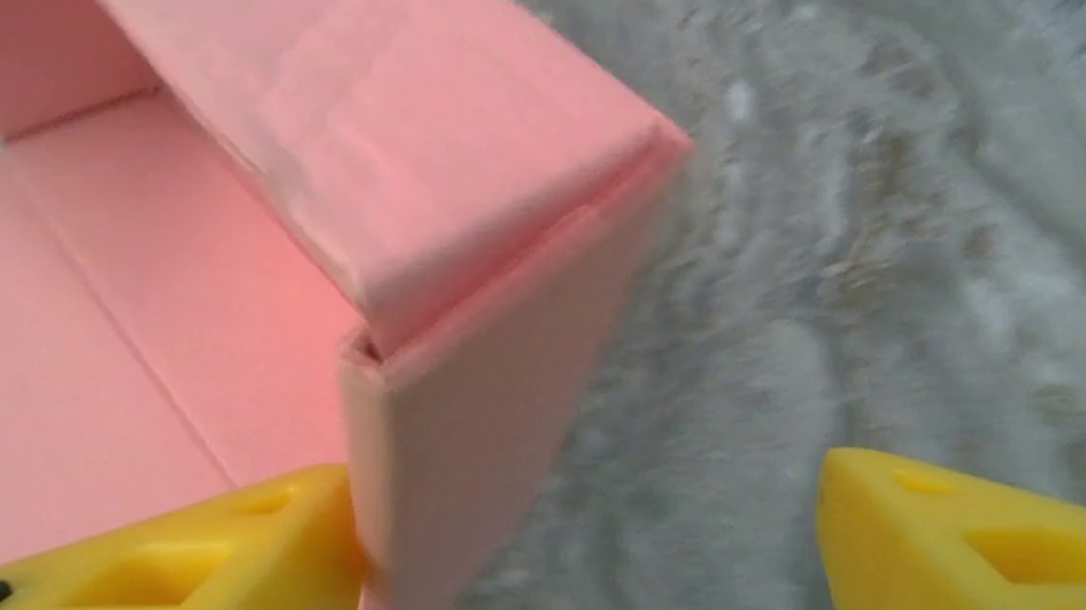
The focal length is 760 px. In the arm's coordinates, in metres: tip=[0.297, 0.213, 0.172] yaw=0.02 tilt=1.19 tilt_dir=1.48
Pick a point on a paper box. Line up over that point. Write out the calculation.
Paper box: pixel (299, 146)
Going straight down, the gripper lands: below the image
Gap right in the image ≈ -0.035 m
Gap up in the image ≈ 0.010 m
Image right, in the arm's axes = (cos(yaw), sin(yaw)) = (cos(0.02), sin(0.02)) = (1.000, 0.020)
Image up, in the arm's axes = (-sin(yaw), cos(yaw)) = (-0.020, 1.000)
Move = gap right * image right + gap up * image up = -0.035 * (1.000, 0.020) + 0.010 * (-0.020, 1.000) = (-0.035, 0.009) m
Goal = tip + move = (0.297, 0.213) + (-0.035, 0.009) = (0.262, 0.222) m
Distance to move = sqrt((-0.035)^2 + 0.009^2) = 0.036 m
Lined up already (within 0.02 m)? 0.036 >= 0.02, so no
